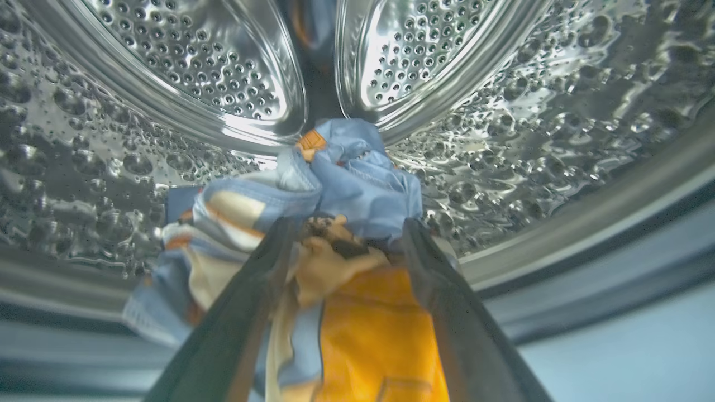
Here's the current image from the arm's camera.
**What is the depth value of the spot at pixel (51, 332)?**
12.3cm

